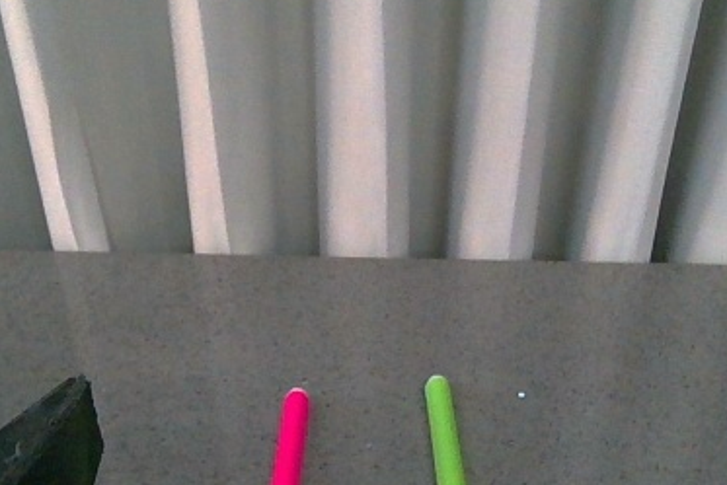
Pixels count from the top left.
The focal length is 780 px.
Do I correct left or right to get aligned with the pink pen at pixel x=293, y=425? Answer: left
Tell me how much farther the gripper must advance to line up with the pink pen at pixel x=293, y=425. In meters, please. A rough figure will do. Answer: 0.26
